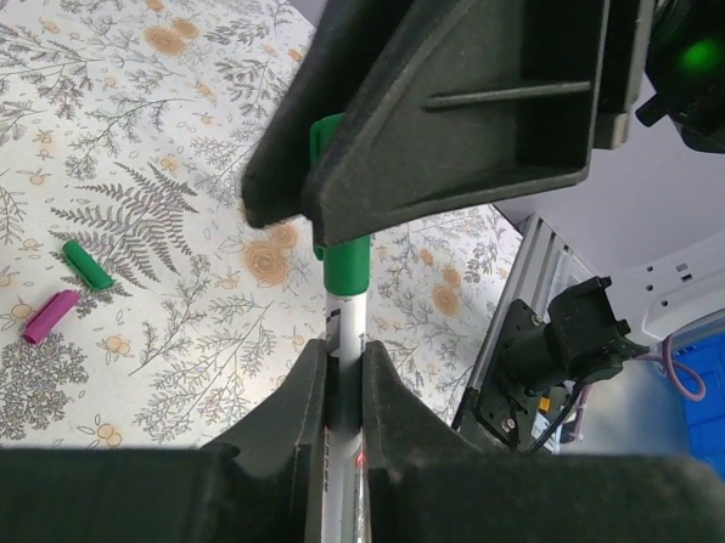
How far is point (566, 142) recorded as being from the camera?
5.32 inches

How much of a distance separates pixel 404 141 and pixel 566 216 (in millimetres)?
770

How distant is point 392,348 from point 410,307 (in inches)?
2.40

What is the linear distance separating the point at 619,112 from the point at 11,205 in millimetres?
387

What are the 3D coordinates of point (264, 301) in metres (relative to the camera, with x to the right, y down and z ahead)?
(-0.085, 0.026, 0.451)

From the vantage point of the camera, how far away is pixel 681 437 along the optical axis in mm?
751

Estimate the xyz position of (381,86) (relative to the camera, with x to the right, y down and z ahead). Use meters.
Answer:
(0.004, -0.036, 0.103)

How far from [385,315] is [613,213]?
45.2 centimetres

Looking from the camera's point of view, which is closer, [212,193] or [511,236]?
[212,193]

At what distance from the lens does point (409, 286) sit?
570 mm

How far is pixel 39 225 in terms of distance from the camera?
14.54 inches

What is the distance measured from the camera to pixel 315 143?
0.113 metres

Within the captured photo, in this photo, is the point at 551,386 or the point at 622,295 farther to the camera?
the point at 551,386

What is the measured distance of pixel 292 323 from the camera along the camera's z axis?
1.497ft

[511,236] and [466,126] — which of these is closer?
[466,126]

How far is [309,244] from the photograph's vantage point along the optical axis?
1.690ft

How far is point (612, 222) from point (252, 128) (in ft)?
1.808

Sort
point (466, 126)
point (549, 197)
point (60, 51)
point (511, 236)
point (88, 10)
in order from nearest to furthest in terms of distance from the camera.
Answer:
1. point (466, 126)
2. point (60, 51)
3. point (88, 10)
4. point (511, 236)
5. point (549, 197)

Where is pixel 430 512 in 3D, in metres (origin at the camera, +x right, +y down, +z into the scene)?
(0.004, 0.015, 0.032)

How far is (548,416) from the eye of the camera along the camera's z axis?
0.591 meters

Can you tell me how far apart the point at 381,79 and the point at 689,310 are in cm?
44.1

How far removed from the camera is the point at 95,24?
1.625 ft

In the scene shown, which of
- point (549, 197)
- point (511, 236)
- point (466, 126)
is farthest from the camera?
point (549, 197)
